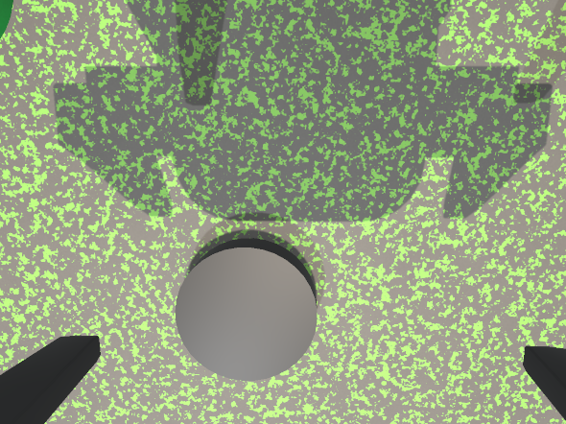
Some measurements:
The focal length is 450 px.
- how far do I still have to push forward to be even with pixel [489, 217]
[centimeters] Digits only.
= 7
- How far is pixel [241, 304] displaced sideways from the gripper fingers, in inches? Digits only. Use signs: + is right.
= -1
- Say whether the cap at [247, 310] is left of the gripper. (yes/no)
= yes
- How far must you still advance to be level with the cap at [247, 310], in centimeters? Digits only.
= 5
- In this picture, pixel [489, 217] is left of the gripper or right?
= right
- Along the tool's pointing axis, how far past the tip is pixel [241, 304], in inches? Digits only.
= 2
